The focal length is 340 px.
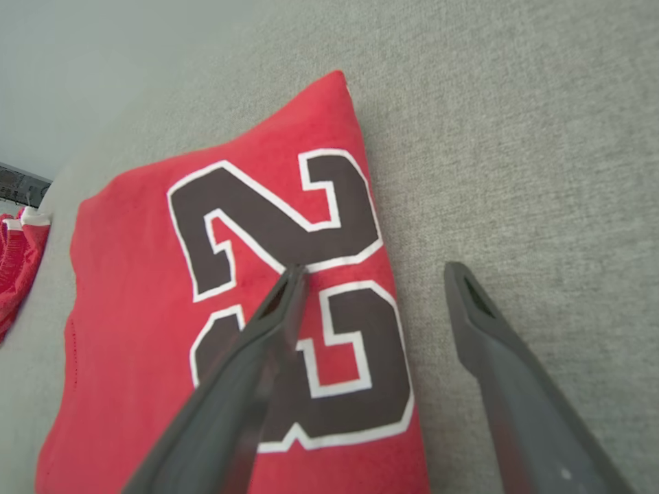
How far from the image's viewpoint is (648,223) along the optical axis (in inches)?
3.14

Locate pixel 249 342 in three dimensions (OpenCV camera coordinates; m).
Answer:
(-0.018, 0.023, 0.082)

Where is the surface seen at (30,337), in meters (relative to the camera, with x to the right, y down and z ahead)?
(-0.306, 0.093, 0.365)

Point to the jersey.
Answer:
[128,309]

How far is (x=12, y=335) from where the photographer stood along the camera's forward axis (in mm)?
422

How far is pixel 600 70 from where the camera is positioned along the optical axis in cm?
9.6

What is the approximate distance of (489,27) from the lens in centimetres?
12.6

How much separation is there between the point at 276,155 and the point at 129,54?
793mm

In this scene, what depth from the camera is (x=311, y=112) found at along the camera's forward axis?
0.411 feet

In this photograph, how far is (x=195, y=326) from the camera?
0.13 meters

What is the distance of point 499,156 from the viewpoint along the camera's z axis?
0.11 metres

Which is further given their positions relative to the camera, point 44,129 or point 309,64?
point 44,129

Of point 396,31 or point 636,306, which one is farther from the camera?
point 396,31

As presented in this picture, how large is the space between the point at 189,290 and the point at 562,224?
0.428 feet

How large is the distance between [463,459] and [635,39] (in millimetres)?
138

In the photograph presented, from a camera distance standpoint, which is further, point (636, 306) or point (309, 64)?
point (309, 64)

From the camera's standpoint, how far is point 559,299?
0.09m

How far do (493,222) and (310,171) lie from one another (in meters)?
0.06
